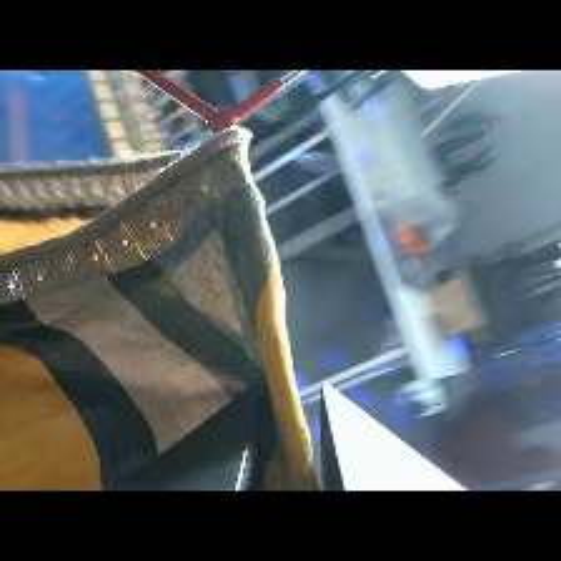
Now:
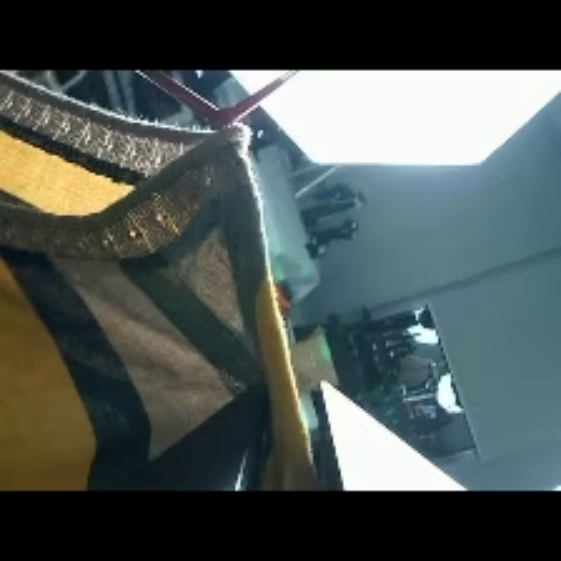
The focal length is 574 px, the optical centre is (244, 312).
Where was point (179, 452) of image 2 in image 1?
on the gripper
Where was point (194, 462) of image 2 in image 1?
on the gripper
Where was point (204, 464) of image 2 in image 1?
on the gripper
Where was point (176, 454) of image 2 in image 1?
on the gripper
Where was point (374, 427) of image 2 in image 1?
on the gripper
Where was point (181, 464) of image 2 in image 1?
on the gripper
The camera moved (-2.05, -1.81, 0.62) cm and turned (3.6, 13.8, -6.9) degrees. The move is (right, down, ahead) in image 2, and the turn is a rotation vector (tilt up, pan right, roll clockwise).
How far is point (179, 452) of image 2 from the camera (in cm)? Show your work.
In image 1: it moves with the camera, so can't triangulate
Depth by eye ≈ 11.6 cm
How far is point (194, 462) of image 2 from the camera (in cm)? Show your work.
In image 1: it moves with the camera, so can't triangulate
Depth by eye ≈ 11.2 cm
